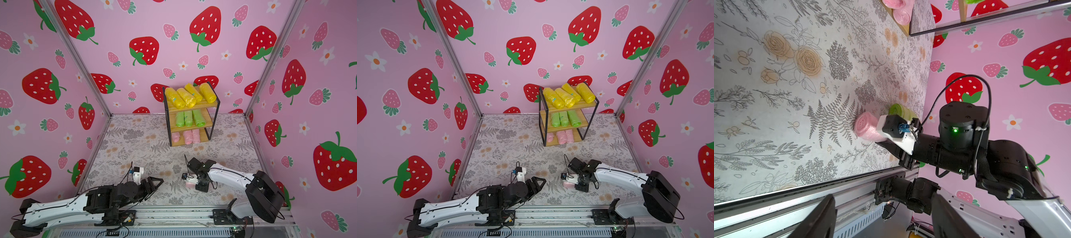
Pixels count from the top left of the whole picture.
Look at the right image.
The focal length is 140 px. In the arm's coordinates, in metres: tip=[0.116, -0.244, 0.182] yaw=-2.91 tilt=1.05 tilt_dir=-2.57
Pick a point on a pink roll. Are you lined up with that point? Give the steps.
Pink roll: pixel (865, 127)
Spot straight below the gripper: (775, 149)
Offset right in the picture: about 0.141 m
Offset up in the picture: about 0.005 m
Picture right, in the arm's axes = (cos(yaw), sin(yaw)) = (cos(-2.91), sin(-2.91)) = (-0.973, -0.230)
Picture up, in the arm's axes = (-sin(yaw), cos(yaw)) = (0.230, -0.973)
Move = offset right * picture right + offset up * picture up = 0.141 * (-0.973, -0.230) + 0.005 * (0.230, -0.973) = (-0.136, -0.037) m
New position = tip + move = (0.116, -0.244) + (-0.136, -0.037) = (-0.020, -0.281) m
Length of the move = sqrt((-0.136)^2 + (-0.037)^2) = 0.141 m
Lined up (within 0.02 m)? 0.141 >= 0.02, so no
